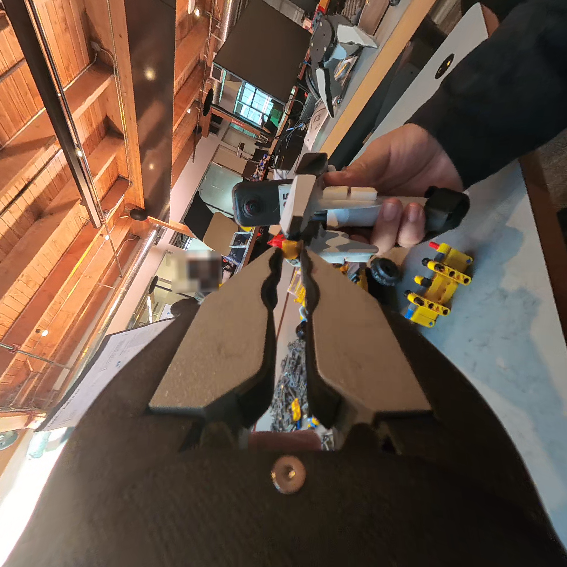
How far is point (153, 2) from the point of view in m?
3.231

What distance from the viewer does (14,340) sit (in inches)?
181.56

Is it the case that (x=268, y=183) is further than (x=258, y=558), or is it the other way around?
(x=268, y=183)

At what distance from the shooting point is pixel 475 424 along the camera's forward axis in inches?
2.38

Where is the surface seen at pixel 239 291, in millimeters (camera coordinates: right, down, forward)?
(-15, 2, 102)

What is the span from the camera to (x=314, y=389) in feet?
0.247

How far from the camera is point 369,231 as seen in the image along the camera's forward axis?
0.763 feet

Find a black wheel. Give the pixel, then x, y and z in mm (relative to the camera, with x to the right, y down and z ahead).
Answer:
(385, 271), at (117, -15, 317)

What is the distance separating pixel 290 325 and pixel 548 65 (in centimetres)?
56.3

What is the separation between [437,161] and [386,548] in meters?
0.254

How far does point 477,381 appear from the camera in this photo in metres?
0.203

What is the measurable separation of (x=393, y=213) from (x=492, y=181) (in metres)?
0.127

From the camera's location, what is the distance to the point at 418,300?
0.785 feet

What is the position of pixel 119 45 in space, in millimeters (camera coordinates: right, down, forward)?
(-2143, -3140, 3717)

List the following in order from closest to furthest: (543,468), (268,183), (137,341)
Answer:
(543,468) < (268,183) < (137,341)

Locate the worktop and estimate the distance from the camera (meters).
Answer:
[524, 359], 0.179 meters

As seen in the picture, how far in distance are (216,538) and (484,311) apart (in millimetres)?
241

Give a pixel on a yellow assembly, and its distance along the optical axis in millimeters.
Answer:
[438, 285], 244 millimeters

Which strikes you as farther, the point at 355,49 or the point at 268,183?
the point at 355,49

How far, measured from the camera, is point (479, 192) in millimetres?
262
